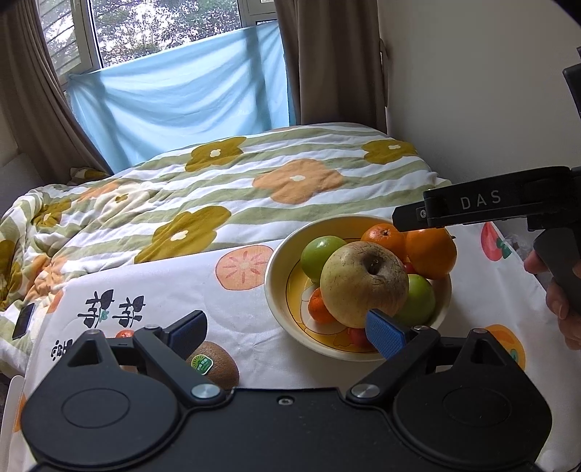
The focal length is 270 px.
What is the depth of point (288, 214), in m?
0.739
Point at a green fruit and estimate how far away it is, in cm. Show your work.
Location: (319, 249)
Endpoints: (305, 273), (332, 235)
Size in pixels = sqrt((332 - 305)^2 + (273 - 235)^2) = 47 px
Real size: about 5.1 cm
Depth = focal length * real size / size in pixels = 270 * 5.1 / 47 = 29.3 cm
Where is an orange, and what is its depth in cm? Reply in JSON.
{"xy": [432, 253], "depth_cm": 23.1}
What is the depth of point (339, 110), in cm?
133.0
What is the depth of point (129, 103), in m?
1.213
